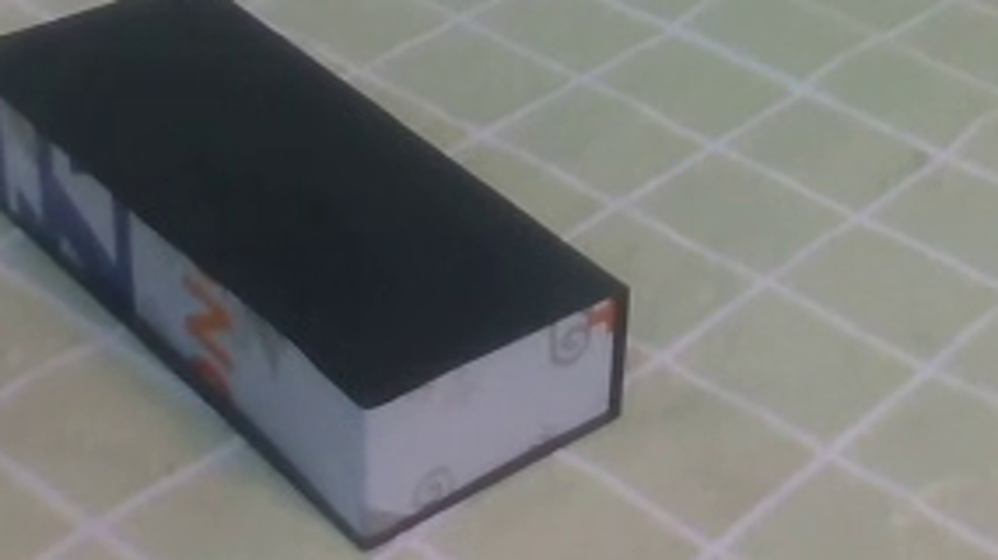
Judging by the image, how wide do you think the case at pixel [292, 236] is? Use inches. 2.9 in
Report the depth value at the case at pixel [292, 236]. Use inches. 17.8 in
